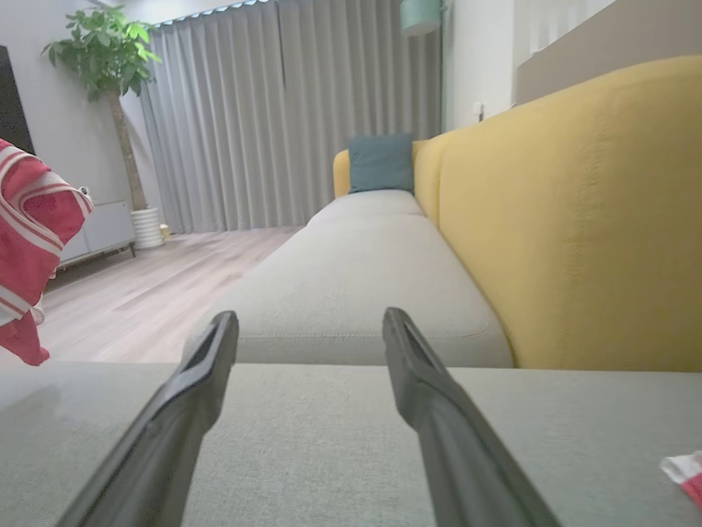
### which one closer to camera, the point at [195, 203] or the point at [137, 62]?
point at [137, 62]

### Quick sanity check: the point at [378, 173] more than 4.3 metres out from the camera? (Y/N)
N

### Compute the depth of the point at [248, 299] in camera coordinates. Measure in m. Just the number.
0.68

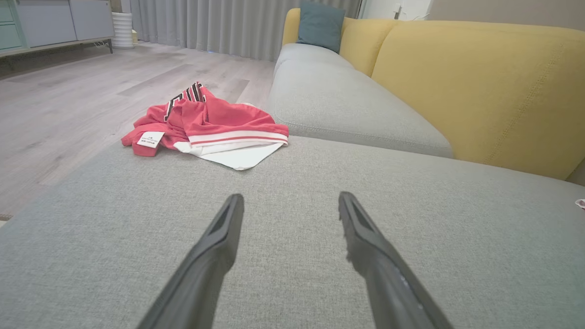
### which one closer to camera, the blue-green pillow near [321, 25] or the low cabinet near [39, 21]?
low cabinet

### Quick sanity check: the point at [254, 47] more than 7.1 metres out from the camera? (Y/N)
N

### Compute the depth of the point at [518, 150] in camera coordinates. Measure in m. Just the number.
0.61

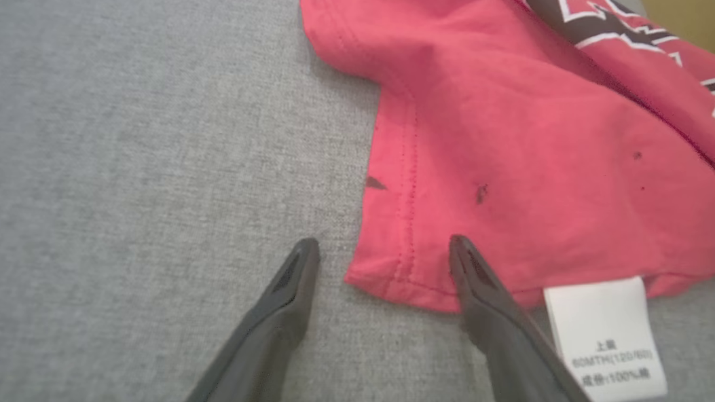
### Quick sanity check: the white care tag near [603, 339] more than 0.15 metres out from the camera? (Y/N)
N

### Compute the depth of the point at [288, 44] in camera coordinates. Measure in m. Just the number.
0.15

